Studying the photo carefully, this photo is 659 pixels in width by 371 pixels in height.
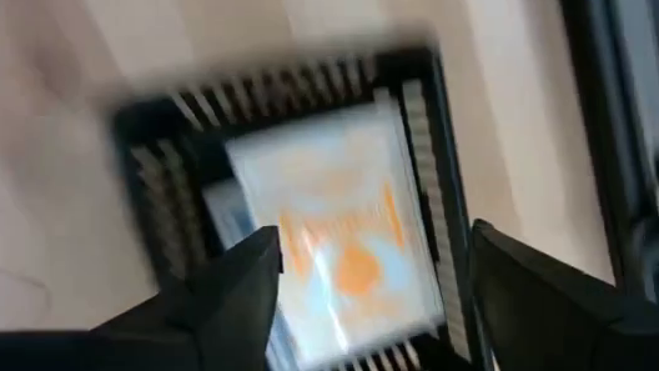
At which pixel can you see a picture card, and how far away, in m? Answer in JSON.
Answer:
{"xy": [338, 250], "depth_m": 0.165}

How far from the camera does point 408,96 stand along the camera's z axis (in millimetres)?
150

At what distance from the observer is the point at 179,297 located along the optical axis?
6.8 centimetres

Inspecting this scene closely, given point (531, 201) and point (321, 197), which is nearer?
point (321, 197)

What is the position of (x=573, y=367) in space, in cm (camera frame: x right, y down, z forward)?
(3.9, 2.9, 6.4)

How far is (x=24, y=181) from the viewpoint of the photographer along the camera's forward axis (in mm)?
170

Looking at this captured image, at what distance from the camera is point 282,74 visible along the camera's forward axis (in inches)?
5.59

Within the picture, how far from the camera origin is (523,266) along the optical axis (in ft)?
0.255

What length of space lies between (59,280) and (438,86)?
0.179m

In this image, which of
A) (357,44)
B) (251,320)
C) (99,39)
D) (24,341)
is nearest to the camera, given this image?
(24,341)

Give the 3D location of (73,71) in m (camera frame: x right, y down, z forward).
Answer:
(-0.106, -0.047, 0.168)

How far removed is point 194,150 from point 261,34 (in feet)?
0.231

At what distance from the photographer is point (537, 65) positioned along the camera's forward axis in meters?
0.213

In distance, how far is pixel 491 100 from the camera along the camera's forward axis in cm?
21.0

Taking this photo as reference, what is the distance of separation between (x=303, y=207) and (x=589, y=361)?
11.0cm

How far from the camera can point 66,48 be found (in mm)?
166

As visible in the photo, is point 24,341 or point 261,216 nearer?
point 24,341

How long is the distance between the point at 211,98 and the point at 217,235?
0.049 m
